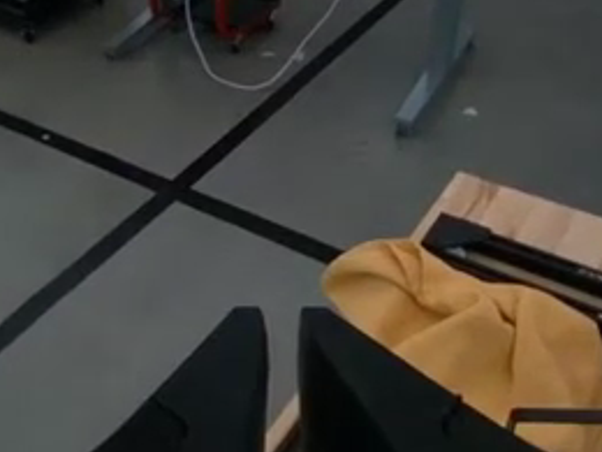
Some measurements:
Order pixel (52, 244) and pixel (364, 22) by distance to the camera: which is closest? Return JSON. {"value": "pixel (52, 244)"}
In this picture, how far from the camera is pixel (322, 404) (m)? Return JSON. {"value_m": 0.09}
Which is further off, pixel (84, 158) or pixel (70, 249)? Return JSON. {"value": "pixel (84, 158)"}
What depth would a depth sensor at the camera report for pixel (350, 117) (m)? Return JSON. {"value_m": 2.73}
